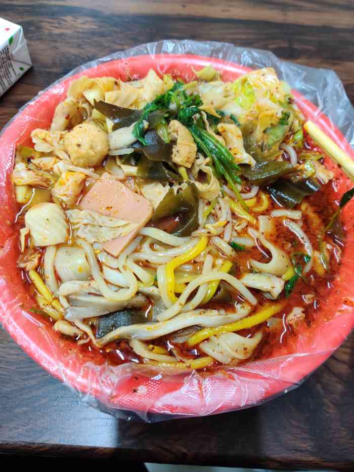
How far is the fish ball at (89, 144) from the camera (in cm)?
24.4
